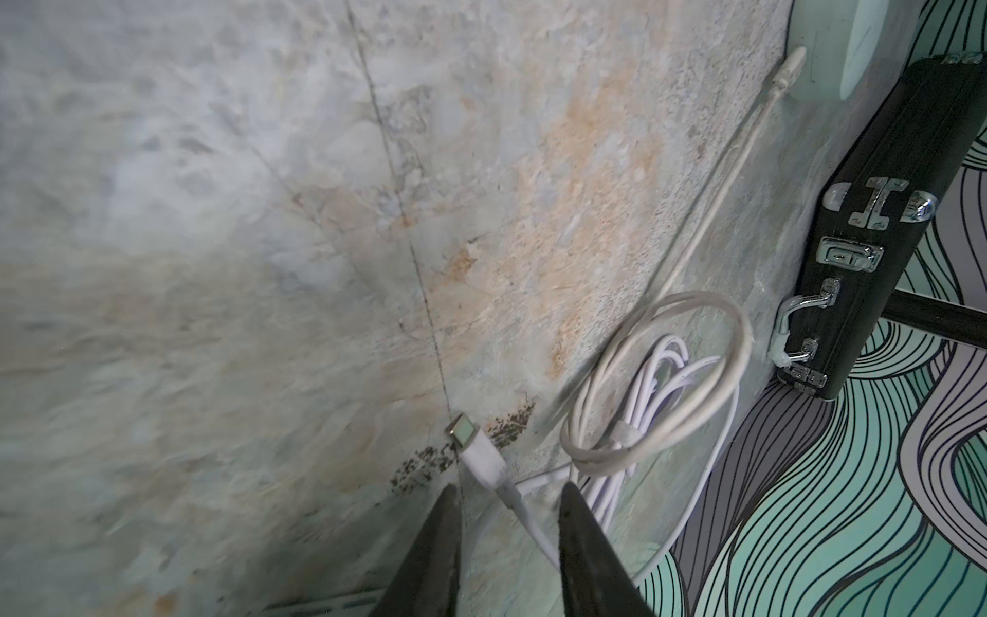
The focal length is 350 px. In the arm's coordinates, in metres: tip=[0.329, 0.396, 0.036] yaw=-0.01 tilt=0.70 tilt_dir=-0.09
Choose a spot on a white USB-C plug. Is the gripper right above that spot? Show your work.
White USB-C plug: pixel (475, 454)
Going straight down, the gripper lands at: (452, 439)
Error right in the picture: about 0.006 m
Error up in the picture: about -0.007 m
Picture right, in the arm's axes = (cos(yaw), sin(yaw)) = (cos(-0.01), sin(-0.01)) = (1.000, -0.010)
Picture up, in the arm's axes = (-sin(yaw), cos(yaw)) = (0.010, 1.000)
Move = error right * picture right + error up * picture up = 0.006 * (1.000, -0.010) + (-0.007) * (0.010, 1.000) = (0.006, -0.007) m
New position = tip + move = (0.329, 0.396) + (0.006, -0.007) = (0.335, 0.389) m
Length of the move = sqrt(0.006^2 + (-0.007)^2) = 0.009 m
Lined up (within 0.02 m)? 0.009 < 0.02, so yes
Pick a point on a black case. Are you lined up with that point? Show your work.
Black case: pixel (881, 224)
Going straight down, the gripper lands at: (452, 439)
Error right in the picture: about 0.360 m
Error up in the picture: about 0.010 m
Picture right, in the arm's axes = (cos(yaw), sin(yaw)) = (cos(-0.01), sin(-0.01)) = (1.000, -0.010)
Picture up, in the arm's axes = (-sin(yaw), cos(yaw)) = (0.010, 1.000)
Move = error right * picture right + error up * picture up = 0.360 * (1.000, -0.010) + 0.010 * (0.010, 1.000) = (0.360, 0.006) m
New position = tip + move = (0.329, 0.396) + (0.360, 0.006) = (0.689, 0.402) m
Length of the move = sqrt(0.360^2 + 0.006^2) = 0.360 m
Lined up (within 0.02 m)? 0.360 >= 0.02, so no
